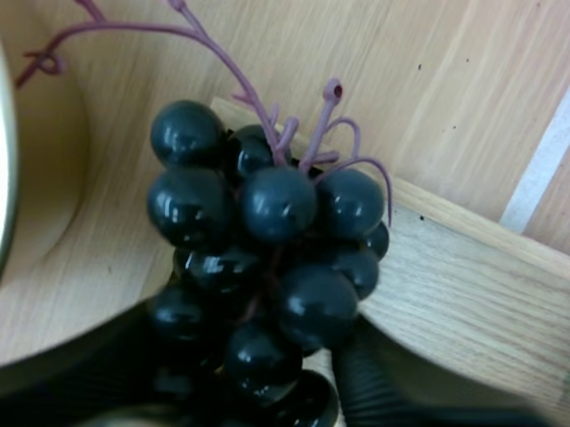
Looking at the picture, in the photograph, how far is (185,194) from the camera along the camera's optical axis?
0.260 feet

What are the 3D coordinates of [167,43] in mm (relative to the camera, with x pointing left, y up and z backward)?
(44, 65, -127)

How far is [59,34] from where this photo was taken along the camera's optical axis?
0.123 meters

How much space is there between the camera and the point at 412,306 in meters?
0.140

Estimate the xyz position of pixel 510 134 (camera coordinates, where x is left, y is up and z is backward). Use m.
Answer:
(-0.086, 0.032, -0.132)

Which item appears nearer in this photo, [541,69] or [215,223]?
[215,223]

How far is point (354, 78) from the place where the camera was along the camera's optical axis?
12.8 cm

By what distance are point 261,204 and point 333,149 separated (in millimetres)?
62

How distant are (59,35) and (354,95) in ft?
0.359

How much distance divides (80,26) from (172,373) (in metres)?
0.125

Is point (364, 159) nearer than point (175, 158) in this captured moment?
No

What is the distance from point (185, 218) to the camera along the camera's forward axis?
0.079m

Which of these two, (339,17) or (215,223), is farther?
(339,17)

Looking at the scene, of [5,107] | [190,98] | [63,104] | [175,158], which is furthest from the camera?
[190,98]

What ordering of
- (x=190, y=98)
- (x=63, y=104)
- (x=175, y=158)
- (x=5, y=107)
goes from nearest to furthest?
(x=5, y=107), (x=175, y=158), (x=63, y=104), (x=190, y=98)

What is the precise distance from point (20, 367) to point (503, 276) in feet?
0.510

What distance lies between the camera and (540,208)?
13.7cm

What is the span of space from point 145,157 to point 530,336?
0.569 ft

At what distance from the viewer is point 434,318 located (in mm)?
141

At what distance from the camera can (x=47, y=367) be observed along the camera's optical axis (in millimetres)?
68

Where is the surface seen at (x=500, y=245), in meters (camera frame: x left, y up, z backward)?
(-0.080, -0.011, -0.128)

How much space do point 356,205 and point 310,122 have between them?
0.179 feet

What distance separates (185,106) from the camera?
0.292ft
